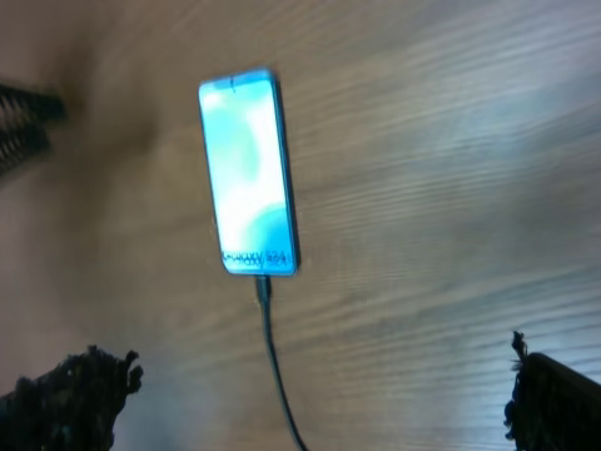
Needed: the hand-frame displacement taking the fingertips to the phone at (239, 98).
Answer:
left by 67 mm, up by 28 mm and forward by 257 mm
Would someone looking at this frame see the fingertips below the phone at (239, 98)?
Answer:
yes
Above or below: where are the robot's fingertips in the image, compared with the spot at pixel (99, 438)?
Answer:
above
